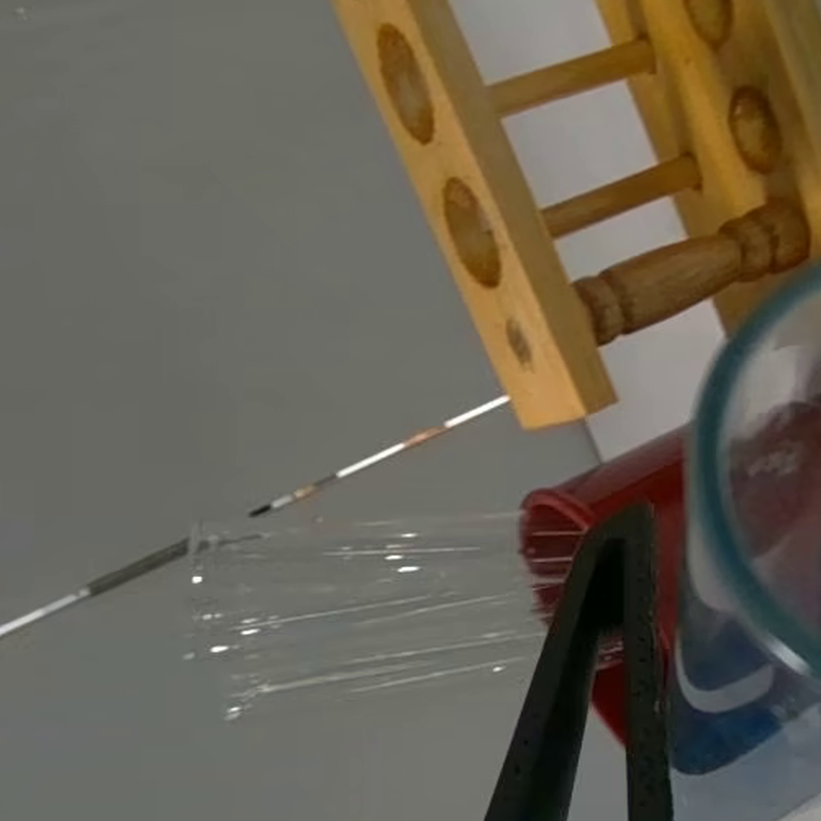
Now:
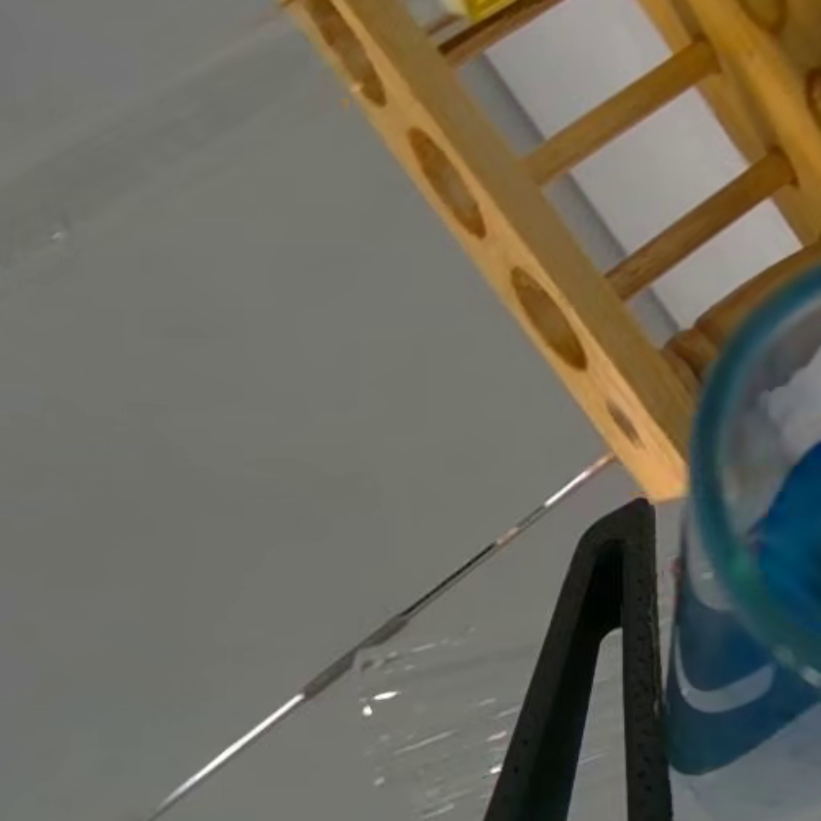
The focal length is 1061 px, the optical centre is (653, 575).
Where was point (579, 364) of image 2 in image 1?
[488, 282]
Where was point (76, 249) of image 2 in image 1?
out of view
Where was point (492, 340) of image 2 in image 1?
[360, 283]
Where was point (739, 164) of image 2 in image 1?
[650, 160]
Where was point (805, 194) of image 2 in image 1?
[706, 197]
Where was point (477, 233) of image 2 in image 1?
[421, 138]
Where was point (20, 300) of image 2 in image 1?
out of view
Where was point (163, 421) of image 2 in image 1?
out of view
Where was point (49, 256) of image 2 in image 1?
out of view
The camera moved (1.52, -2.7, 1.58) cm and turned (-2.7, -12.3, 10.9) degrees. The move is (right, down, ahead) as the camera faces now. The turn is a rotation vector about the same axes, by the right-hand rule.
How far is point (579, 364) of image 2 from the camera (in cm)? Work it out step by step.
Match in image 1: (488, 282)
Lens distortion: small
With the camera's turn undone = (488, 282) rotated by (2.7, 12.3, -10.9) degrees = (658, 248)
Shift in y = 248 − 364 = -116 px
Pixels from centre = 248 − 575 = -327 px
Depth = (focal length × move down − pixels from centre × move ahead) / shift = (1061 × (-2.7) − (-327) × 1.58) / (-116) = (-2864.7 − (-516.66)) / (-116) = -2348.04 / (-116) = 20.2 cm
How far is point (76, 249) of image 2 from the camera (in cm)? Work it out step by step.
Match in image 1: out of view, so can't triangulate
Estimated depth ≈ 36.1 cm
